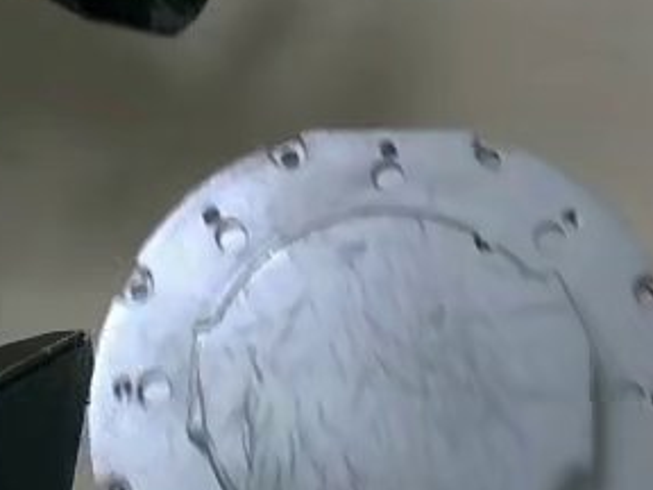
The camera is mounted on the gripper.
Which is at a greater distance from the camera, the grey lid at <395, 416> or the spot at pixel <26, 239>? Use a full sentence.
Measured from the camera, the farther of the grey lid at <395, 416> and the spot at pixel <26, 239> is the spot at pixel <26, 239>.
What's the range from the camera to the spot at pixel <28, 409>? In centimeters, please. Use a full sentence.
The estimated depth of the spot at pixel <28, 409> from the camera is 8.1 centimetres.
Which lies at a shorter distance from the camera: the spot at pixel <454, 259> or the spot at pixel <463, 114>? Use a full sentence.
Of the spot at pixel <454, 259> and the spot at pixel <463, 114>, nearest the camera position is the spot at pixel <454, 259>.
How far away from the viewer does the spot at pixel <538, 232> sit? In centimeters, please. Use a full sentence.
Seen from the camera, the spot at pixel <538, 232> lies at a depth of 12.9 centimetres.
